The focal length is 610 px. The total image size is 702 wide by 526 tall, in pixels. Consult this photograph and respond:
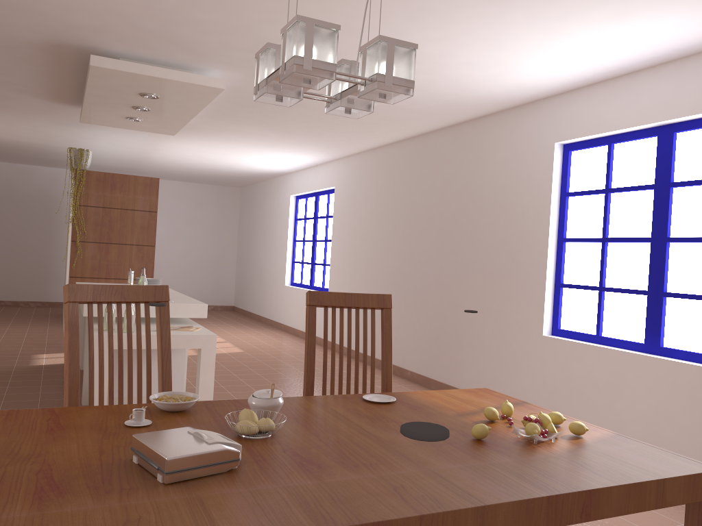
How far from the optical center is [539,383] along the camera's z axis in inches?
178

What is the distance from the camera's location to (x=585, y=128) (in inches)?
167

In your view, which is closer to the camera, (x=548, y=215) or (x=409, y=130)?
(x=548, y=215)

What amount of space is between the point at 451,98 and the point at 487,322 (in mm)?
1859

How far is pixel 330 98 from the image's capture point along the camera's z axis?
5.31ft

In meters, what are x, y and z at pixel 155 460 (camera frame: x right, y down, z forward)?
(-0.38, 0.38, 1.18)

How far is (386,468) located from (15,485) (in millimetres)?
717

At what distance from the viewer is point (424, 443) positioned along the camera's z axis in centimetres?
152

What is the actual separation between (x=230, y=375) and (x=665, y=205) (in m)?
4.00

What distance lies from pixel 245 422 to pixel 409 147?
17.2 ft

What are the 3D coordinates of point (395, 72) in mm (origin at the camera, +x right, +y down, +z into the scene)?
(102, -439, 1403)

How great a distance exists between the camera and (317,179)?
865 centimetres

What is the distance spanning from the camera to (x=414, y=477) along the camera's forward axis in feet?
4.17

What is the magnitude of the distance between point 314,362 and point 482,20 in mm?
2110

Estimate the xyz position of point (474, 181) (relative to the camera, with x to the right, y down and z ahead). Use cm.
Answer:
(109, -72, 536)

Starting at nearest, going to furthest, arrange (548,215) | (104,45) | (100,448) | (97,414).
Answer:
1. (100,448)
2. (97,414)
3. (104,45)
4. (548,215)

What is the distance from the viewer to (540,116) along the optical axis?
465 centimetres

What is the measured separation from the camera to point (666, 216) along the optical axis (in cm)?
374

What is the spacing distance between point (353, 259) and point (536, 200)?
3.17 metres

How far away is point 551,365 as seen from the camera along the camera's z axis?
4.42 m

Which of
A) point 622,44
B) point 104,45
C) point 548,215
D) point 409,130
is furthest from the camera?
point 409,130

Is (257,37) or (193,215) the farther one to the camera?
(193,215)
